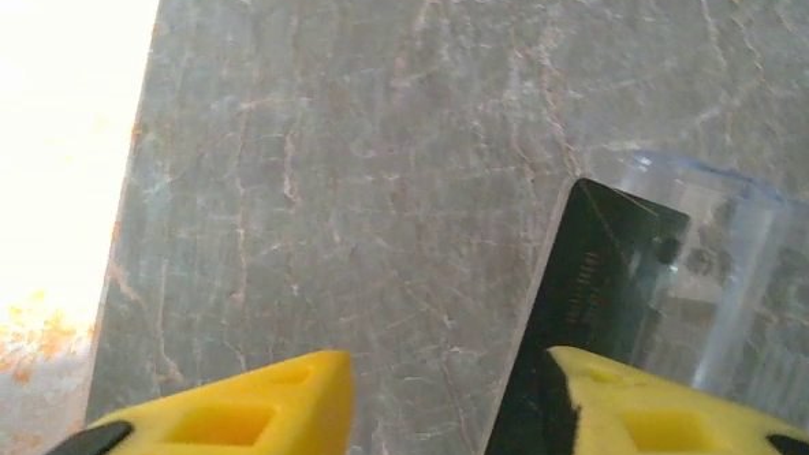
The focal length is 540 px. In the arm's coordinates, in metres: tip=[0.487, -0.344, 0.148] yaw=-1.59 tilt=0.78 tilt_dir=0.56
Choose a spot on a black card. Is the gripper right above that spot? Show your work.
Black card: at (601, 273)
Spot straight below the gripper: (602, 321)
Gap right in the image ~ 0.023 m
Gap up in the image ~ 0.017 m
Image right, in the arm's axes = (cos(yaw), sin(yaw)) = (cos(-1.59), sin(-1.59)) = (-0.019, -1.000)
Image up, in the arm's axes = (-sin(yaw), cos(yaw)) = (1.000, -0.019)
Move = gap right * image right + gap up * image up = 0.023 * (-0.019, -1.000) + 0.017 * (1.000, -0.019) = (0.017, -0.023) m
Target = tip + move = (0.487, -0.344) + (0.017, -0.023) = (0.504, -0.367) m
Length of the move = sqrt(0.017**2 + (-0.023)**2) = 0.029 m
Lined up (within 0.02 m)? 0.029 >= 0.02, so no
